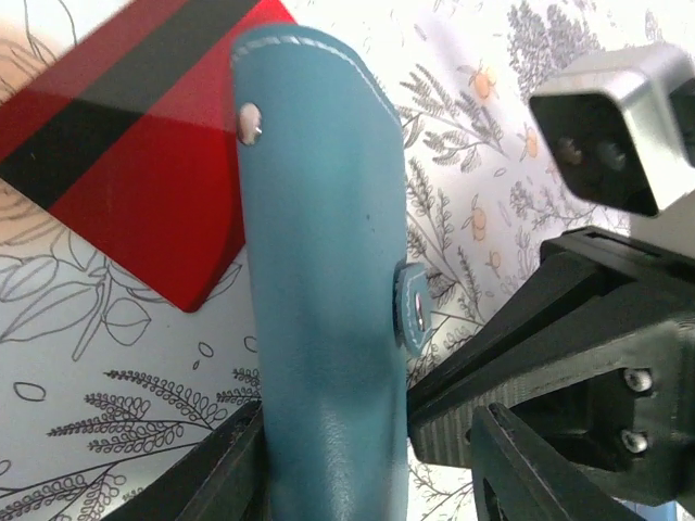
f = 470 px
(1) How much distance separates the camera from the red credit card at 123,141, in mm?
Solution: About 103 millimetres
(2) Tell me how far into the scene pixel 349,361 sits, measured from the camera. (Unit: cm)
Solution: About 9 centimetres
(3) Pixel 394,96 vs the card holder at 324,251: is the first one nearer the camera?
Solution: No
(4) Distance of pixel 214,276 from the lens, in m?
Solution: About 0.11 metres
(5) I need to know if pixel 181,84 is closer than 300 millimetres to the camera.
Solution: Yes
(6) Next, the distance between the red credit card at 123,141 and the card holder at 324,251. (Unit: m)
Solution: About 0.05 metres
